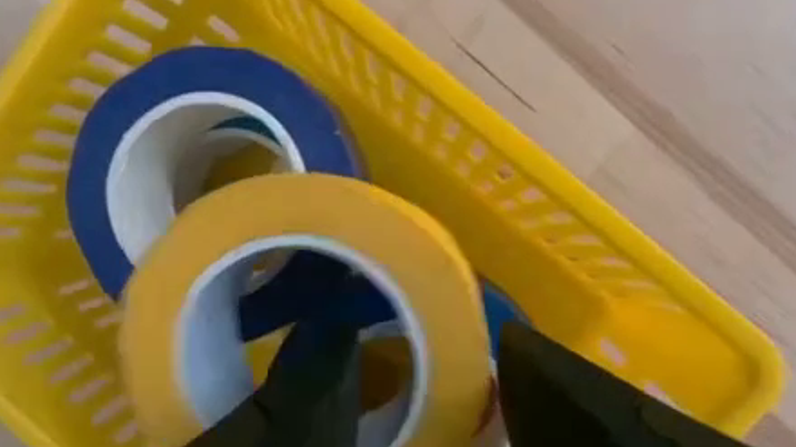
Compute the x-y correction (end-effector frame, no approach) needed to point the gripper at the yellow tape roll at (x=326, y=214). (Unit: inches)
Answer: left by 1; up by 1
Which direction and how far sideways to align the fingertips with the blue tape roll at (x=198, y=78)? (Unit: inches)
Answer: left by 2
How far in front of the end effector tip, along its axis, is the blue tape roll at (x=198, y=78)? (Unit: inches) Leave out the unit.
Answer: 1
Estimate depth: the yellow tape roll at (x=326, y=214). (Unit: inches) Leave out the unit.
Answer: 4
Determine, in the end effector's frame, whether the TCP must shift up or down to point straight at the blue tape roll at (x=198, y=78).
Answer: up
